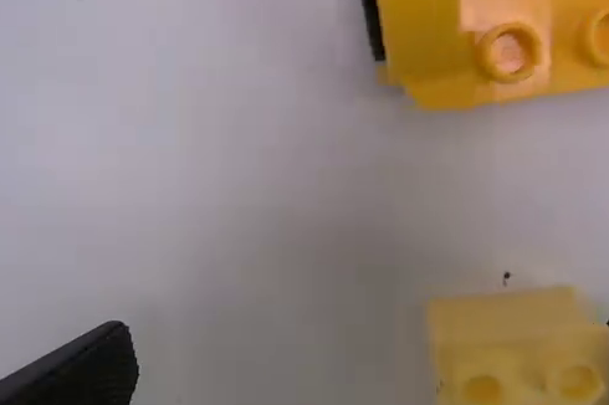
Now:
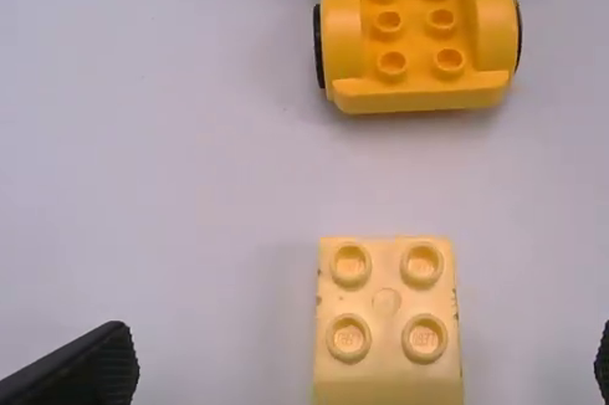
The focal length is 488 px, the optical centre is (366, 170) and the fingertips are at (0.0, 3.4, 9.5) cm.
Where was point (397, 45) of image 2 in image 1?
out of view
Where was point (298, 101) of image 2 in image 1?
[340, 62]
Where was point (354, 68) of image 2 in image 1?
[440, 60]
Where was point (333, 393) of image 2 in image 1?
out of view
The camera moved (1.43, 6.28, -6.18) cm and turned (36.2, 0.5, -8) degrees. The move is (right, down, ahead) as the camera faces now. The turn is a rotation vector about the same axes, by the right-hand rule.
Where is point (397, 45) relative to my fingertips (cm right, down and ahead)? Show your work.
Same point in image 1: out of view, so can't triangulate
Estimated depth: about 14.2 cm
Right of the camera = (x - centre x) * depth / focal length = (397 - 366) * 14.2 / 488 = 0.9 cm
Down from the camera = (y - centre y) * depth / focal length = (45 - 170) * 14.2 / 488 = -3.6 cm
From the fingertips = (right, down, depth) - fingertips = (0.9, -3.6, 14.2) - (0.0, 3.4, 9.5) = (0.9, -7.0, 4.7) cm
Would closing now pinch that exact spot? no
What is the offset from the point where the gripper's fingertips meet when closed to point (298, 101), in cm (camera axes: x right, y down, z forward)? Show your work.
Same point in image 1: (340, 62)
Lens distortion: small
With the camera's turn undone = (340, 62) rotated by (-36.2, -0.5, 8) degrees = (327, 380)
Disparity in y = 380 - 101 = 279 px
Pixels from centre = 380 - 170 = 210 px
Depth = (focal length * move down - pixels from centre * move ahead) / disparity = (488 * 6.28 - 210 * (-6.18)) / 279 = (3064.64 - (-1297.8)) / 279 = 4362.44 / 279 = 15.6 cm
Right of the camera = (x - centre x) * depth / focal length = (298 - 366) * 15.6 / 488 = -2.2 cm
Down from the camera = (y - centre y) * depth / focal length = (101 - 170) * 15.6 / 488 = -2.2 cm
From the fingertips = (right, down, depth) - fingertips = (-2.2, -2.2, 15.6) - (0.0, 3.4, 9.5) = (-2.2, -5.6, 6.1) cm
Would closing now pinch that exact spot? no
